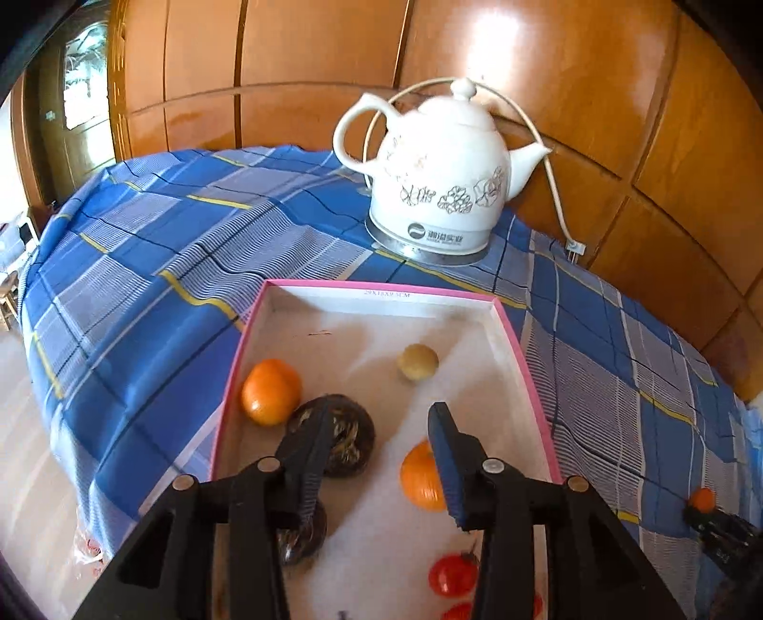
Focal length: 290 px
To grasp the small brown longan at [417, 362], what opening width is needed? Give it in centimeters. 2.4 centimetres.
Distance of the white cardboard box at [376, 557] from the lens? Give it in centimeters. 12.0 centimetres.
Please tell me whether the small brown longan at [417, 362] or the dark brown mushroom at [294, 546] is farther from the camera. The small brown longan.
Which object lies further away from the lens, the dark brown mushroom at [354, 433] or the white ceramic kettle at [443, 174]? The white ceramic kettle.
